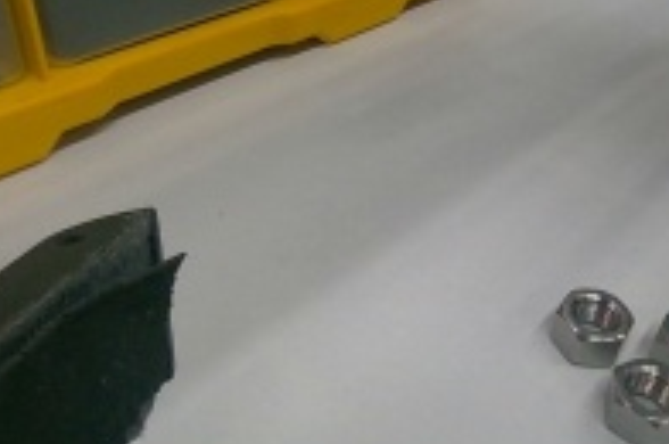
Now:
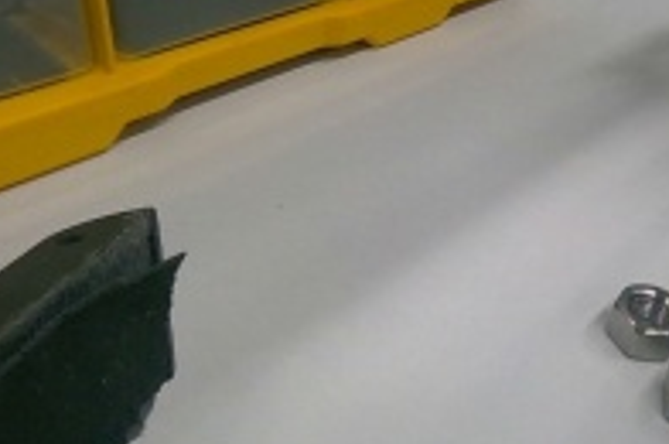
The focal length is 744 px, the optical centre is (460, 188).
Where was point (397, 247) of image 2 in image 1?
[341, 255]
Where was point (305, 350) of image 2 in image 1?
[240, 366]
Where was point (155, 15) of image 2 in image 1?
[90, 19]
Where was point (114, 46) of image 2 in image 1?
[46, 52]
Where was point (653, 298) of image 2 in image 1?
[598, 302]
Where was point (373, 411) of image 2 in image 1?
[307, 429]
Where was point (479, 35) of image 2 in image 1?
[436, 29]
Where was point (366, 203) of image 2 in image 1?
[311, 209]
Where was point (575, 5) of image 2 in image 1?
out of view
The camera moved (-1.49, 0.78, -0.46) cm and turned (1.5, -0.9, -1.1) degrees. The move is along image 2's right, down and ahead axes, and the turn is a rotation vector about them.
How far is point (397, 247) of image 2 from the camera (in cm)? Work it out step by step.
Same point in image 1: (341, 255)
Lens distortion: small
Without the rotation = (341, 255) rotated by (-1.5, 0.9, 1.1) degrees = (351, 272)
Parallax in x = 351 - 397 = -46 px
Pixels from centre = 351 - 460 = -109 px
Depth = (focal length · move right - pixels from centre · move ahead) / parallax = (744 · (-1.49) - (-109) · (-0.46)) / (-46) = (-1108.56 - 50.14) / (-46) = -1158.7 / (-46) = 25.2 cm
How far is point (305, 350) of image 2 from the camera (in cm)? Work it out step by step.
Same point in image 1: (240, 366)
Lens distortion: small
Without the rotation = (240, 366) rotated by (-1.5, 0.9, 1.1) degrees = (248, 382)
Parallax in x = 248 - 305 = -57 px
Pixels from centre = 248 - 460 = -212 px
Depth = (focal length · move right - pixels from centre · move ahead) / parallax = (744 · (-1.49) - (-212) · (-0.46)) / (-57) = (-1108.56 - 97.52) / (-57) = -1206.08 / (-57) = 21.2 cm
